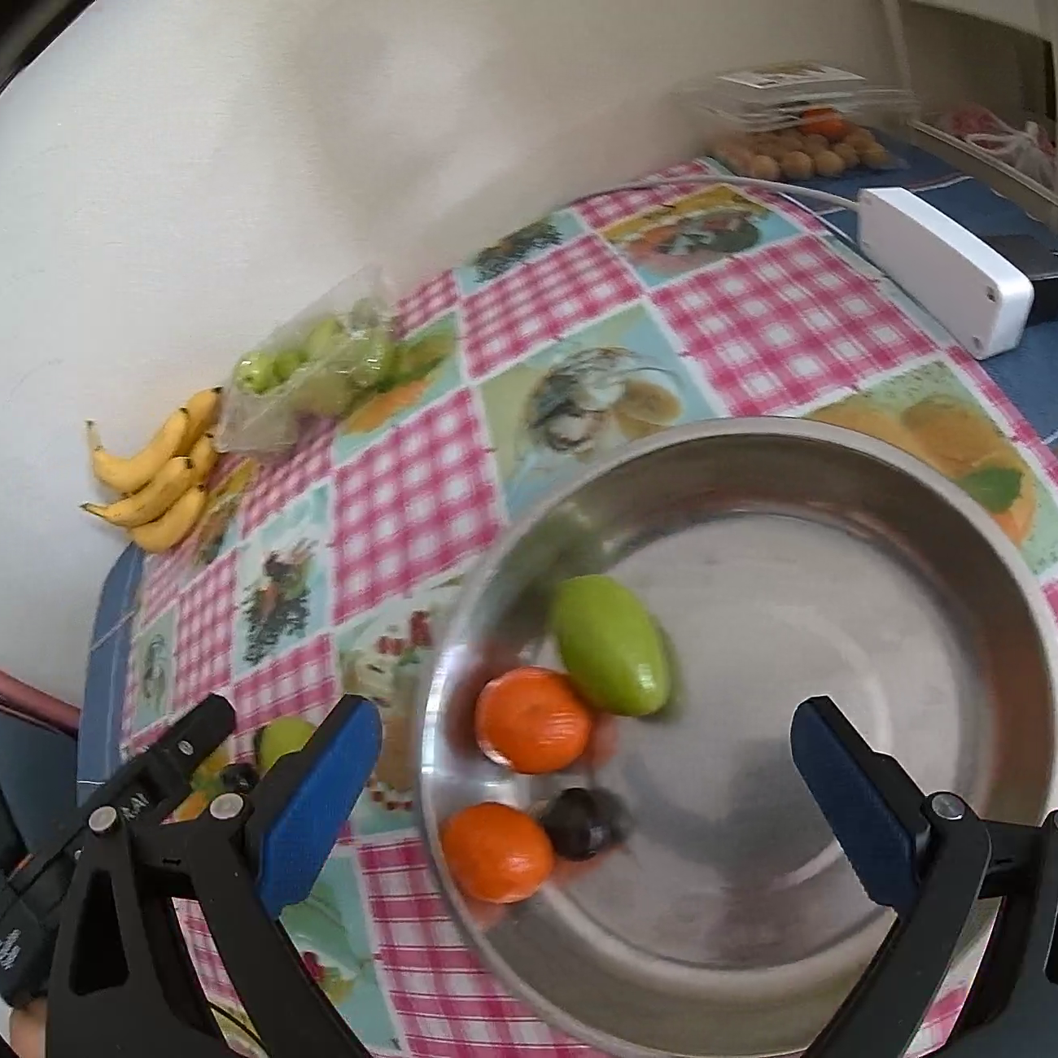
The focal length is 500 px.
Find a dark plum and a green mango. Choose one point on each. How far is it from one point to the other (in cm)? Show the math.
Dark plum: pixel (582, 823), depth ≈ 15.7 cm
Green mango: pixel (612, 645), depth ≈ 16.6 cm
Gap in the image plane ≈ 6.4 cm
Depth gap = 16.6 − 15.7 = 0.9 cm
Straight-line distance = √(gap in the image plane² + depth gap²) = √(6.4² + 0.9²) = 6.5 cm
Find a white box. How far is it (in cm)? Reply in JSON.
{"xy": [944, 265], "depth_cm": 16.9}
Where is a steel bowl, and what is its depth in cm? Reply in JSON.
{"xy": [871, 505], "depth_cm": 16.6}
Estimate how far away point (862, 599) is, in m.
0.17
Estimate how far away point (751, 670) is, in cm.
17.6
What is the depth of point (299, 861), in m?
0.06
